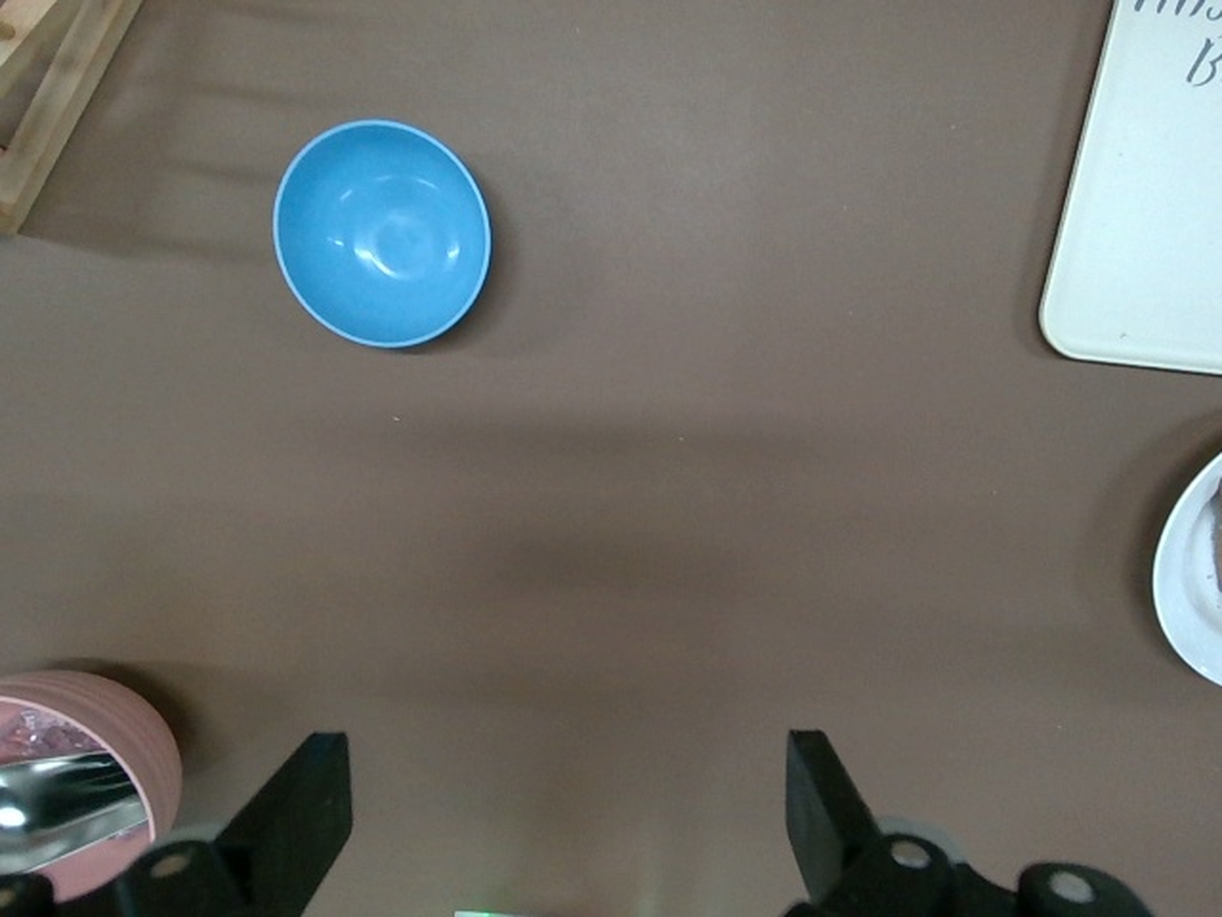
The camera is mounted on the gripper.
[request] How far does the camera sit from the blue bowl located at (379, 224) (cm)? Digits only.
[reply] 48.5
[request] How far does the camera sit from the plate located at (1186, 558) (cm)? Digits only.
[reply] 53.6
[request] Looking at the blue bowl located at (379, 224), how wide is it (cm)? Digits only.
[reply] 13.1
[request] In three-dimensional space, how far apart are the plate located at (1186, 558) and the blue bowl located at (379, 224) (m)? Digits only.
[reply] 0.618
